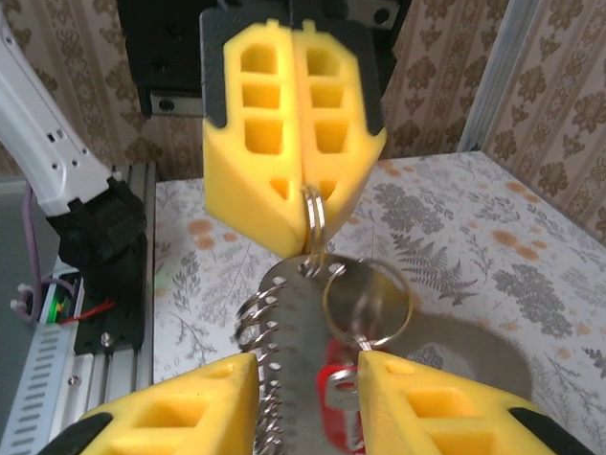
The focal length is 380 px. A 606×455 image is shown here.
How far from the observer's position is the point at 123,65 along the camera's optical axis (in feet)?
2.002

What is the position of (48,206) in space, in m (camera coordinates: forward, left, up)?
(0.369, 0.254, 0.021)

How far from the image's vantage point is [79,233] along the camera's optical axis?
382 millimetres

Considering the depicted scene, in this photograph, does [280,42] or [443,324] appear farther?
[443,324]

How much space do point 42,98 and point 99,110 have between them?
1.068 feet

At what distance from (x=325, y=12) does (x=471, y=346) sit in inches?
17.39

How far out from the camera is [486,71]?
80.3 centimetres

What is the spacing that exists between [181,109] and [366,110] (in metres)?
0.086

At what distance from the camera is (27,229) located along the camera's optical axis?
0.362m

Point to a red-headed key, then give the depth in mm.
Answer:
(345, 404), 104 mm

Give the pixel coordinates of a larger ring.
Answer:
(367, 302)

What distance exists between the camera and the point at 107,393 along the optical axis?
1.257 feet

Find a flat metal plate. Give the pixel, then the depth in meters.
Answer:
(306,332), 0.102 meters

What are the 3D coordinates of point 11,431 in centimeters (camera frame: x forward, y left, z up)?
(35.0, 27.4, -19.2)

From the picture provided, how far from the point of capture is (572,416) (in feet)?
1.279

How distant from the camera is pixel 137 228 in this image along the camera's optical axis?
42.5 centimetres

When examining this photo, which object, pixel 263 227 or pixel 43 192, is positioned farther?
pixel 43 192

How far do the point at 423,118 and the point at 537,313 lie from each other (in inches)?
19.90

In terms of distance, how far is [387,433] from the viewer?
65mm

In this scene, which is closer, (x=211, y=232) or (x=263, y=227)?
(x=263, y=227)

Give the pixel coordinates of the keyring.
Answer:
[313, 216]
